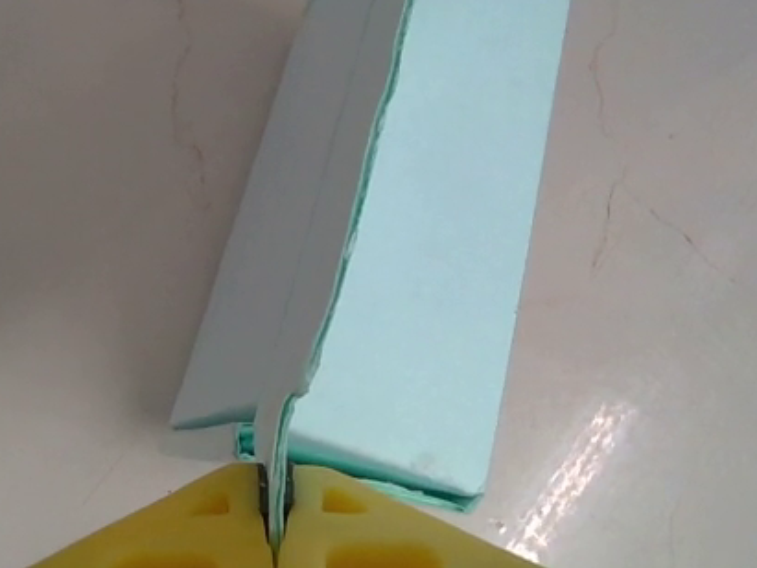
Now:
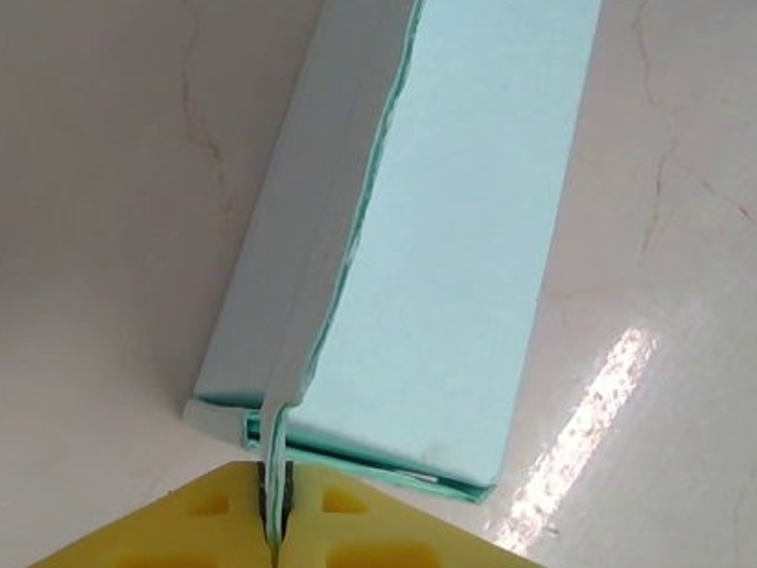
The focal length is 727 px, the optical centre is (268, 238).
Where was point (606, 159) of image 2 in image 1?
[561, 183]
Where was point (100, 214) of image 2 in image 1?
[89, 204]
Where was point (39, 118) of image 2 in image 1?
[40, 115]
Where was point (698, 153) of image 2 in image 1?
[647, 184]
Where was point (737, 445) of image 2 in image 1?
[676, 455]
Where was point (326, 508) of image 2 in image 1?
on the gripper
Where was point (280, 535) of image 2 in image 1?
on the gripper
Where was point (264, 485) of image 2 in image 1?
on the gripper
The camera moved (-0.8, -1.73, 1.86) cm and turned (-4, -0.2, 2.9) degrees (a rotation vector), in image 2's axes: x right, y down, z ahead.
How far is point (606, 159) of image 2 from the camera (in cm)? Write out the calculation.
Match in image 1: (561, 183)
Lens distortion: small
Without the rotation = (561, 183) rotated by (4, 0.2, -2.9) degrees = (562, 116)
Shift in x = 562 - 606 = -44 px
Pixels from centre = 562 - 268 = 294 px
Depth = (focal length * move right - pixels from centre * move ahead) / shift = (727 * (-0.8) - 294 * 1.86) / (-44) = (-581.6 - 546.84) / (-44) = -1128.44 / (-44) = 25.6 cm
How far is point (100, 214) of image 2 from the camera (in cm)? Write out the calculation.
Match in image 1: (89, 204)
Lens distortion: small
Without the rotation = (89, 204) rotated by (4, 0.2, -2.9) degrees = (88, 162)
Shift in y = 162 - 214 = -52 px
Pixels from centre = 162 - 238 = -76 px
Depth = (focal length * move down - pixels from centre * move ahead) / shift = (727 * (-1.73) - (-76) * 1.86) / (-52) = (-1257.71 - (-141.36)) / (-52) = -1116.35 / (-52) = 21.5 cm
